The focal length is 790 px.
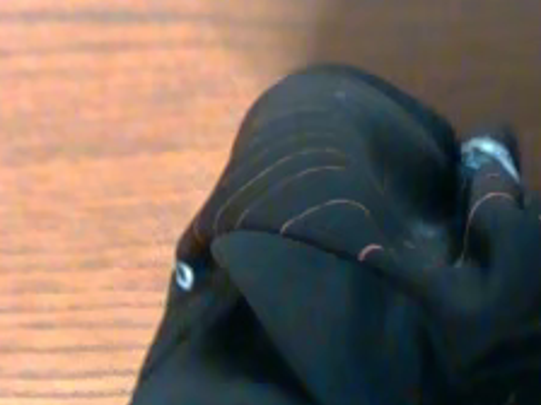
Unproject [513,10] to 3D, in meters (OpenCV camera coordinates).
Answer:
(0.123, -0.097, 0.379)

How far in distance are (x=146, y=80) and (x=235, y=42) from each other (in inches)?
1.97

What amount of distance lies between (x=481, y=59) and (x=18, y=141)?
0.241 metres

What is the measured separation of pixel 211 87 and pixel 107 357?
5.60 inches

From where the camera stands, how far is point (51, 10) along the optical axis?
16.82 inches

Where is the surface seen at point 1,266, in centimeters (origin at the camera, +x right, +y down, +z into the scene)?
(-13.2, 3.1, 42.2)

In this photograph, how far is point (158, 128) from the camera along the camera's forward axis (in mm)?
411

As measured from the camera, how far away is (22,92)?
427 millimetres

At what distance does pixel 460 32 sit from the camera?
1.258 feet

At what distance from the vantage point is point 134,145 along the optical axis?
41.3 centimetres

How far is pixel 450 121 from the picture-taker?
381mm

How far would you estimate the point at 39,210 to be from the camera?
420 millimetres

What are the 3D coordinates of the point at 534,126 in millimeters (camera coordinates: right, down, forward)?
(131, -37, 373)

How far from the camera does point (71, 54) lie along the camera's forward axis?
42.3 centimetres

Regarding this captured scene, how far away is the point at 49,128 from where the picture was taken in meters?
0.422
